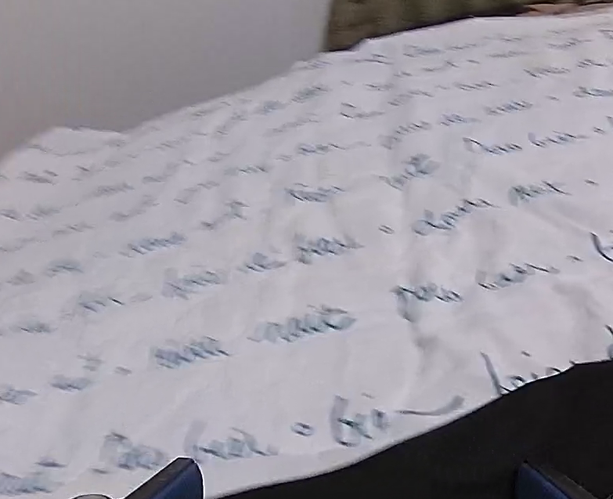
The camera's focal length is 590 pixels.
**Looking at this photo, what's the depth of the spot at <315, 230>, in cm? Number only.**
33.6

**How far into the scene is the white sheet seen at <288, 213>, counting from the camera, in cm? Number only.**
36.3

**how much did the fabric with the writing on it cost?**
can't tell from the photo

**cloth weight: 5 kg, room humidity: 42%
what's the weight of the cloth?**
5 kg

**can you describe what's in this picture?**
a wrinkled white cloth covered in rows of blue cursive writing, with something black in the bottom right corner and a plain pale surface behind it.

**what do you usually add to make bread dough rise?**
yeast

**how far apart the white sheet seen at <288, 213> and the spot at <315, 230>
Measure in cm. Number only.**
3.4

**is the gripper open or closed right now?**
it looks open, with the two dark fingertips well apart at the bottom edge.

